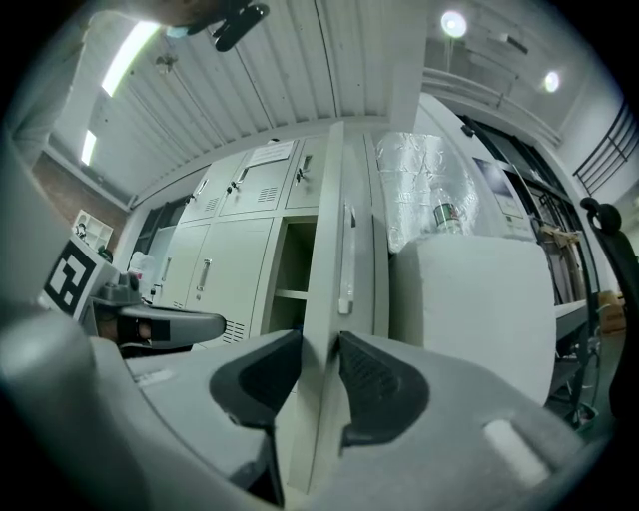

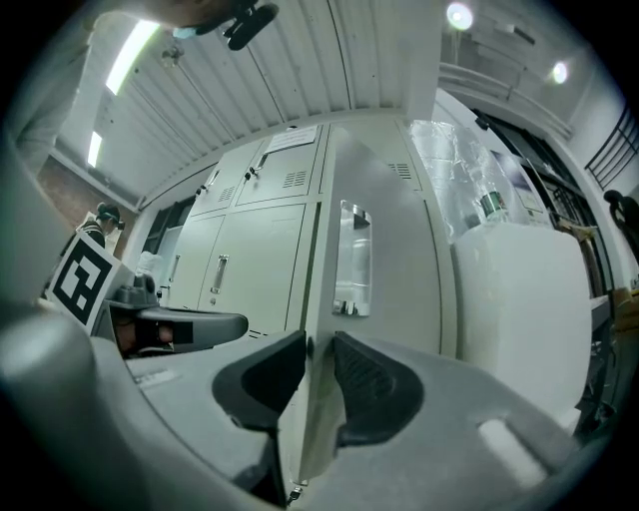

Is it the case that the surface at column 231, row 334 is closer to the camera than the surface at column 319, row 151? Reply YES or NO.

YES

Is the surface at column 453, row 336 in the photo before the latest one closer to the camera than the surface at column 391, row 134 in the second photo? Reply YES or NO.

YES

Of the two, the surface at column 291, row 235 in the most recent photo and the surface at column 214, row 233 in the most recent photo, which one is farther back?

The surface at column 214, row 233 in the most recent photo

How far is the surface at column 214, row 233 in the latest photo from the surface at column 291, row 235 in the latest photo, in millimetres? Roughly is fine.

299 millimeters

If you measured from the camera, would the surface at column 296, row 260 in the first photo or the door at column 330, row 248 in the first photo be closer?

The door at column 330, row 248 in the first photo

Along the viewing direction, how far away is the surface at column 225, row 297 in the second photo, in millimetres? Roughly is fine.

339 millimeters

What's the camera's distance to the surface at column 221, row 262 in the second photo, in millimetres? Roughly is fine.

383 millimeters

